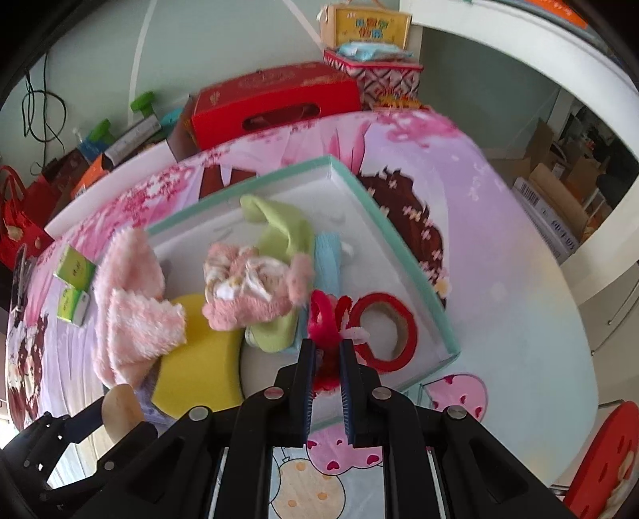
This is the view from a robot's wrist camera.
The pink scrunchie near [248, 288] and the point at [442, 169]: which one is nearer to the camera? pink scrunchie near [248, 288]
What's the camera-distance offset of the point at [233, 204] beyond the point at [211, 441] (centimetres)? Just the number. 18.7
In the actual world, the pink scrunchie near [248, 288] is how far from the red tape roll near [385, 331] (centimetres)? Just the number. 10.9
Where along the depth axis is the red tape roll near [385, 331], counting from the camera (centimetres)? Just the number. 18.3
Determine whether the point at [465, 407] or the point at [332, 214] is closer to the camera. point at [465, 407]
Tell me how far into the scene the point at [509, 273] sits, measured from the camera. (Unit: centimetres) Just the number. 19.6
